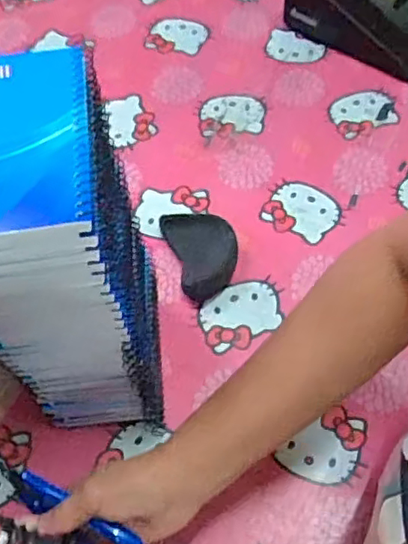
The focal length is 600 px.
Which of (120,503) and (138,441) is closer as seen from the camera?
(120,503)

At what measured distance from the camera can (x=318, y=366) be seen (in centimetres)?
39.1

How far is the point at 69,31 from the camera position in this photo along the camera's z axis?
2.713 feet

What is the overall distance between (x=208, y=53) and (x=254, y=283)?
35.7cm

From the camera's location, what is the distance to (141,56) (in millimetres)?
803

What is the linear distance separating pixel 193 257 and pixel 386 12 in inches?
15.86

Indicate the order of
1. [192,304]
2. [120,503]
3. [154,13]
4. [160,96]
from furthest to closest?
[154,13] > [160,96] > [192,304] > [120,503]

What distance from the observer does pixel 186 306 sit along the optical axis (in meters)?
0.59

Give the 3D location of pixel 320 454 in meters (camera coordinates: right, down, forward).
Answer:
(0.101, 0.159, 0.508)

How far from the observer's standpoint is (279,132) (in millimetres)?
715

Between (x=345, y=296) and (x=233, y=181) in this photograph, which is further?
(x=233, y=181)

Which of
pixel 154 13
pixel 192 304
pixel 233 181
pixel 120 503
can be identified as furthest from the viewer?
pixel 154 13

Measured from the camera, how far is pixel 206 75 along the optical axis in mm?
766

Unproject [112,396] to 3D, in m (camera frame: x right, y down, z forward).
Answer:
(-0.074, 0.101, 0.483)

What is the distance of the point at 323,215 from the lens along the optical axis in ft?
2.12

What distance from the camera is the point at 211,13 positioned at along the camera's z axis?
2.746 ft

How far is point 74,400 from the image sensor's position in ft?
1.59

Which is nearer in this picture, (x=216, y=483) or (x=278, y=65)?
(x=216, y=483)

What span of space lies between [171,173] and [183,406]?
0.28 m

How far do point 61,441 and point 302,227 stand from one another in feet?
1.06

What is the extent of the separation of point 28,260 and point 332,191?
0.44 meters

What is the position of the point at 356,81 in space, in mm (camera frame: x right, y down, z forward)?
(190, -236, 753)

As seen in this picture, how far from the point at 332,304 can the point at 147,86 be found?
47.3 centimetres
